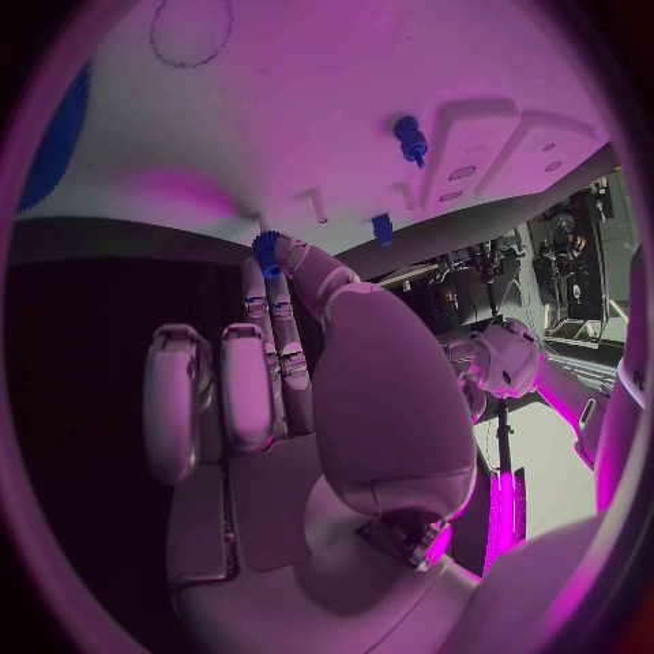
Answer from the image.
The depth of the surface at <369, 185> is 0.125 metres.
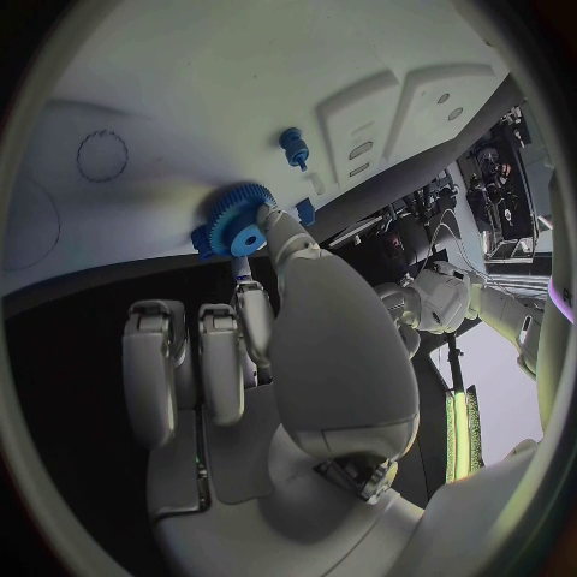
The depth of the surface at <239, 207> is 0.114 metres.
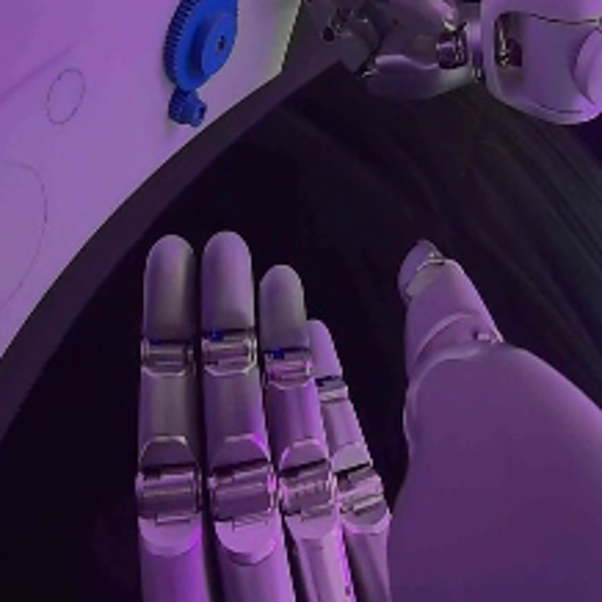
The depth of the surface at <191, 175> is 0.391 metres.
